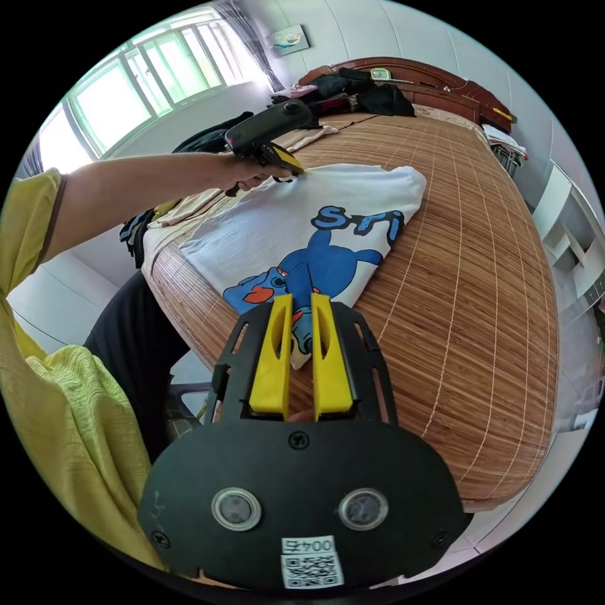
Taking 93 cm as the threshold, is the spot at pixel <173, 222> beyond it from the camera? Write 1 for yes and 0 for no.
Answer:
0
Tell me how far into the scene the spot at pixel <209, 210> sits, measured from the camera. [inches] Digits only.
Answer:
23.1
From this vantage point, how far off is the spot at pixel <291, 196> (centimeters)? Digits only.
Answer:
41.7
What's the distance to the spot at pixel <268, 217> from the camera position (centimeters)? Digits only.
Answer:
39.1
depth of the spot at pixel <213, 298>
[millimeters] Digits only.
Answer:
309
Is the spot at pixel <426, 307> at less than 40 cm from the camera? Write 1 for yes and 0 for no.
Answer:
1
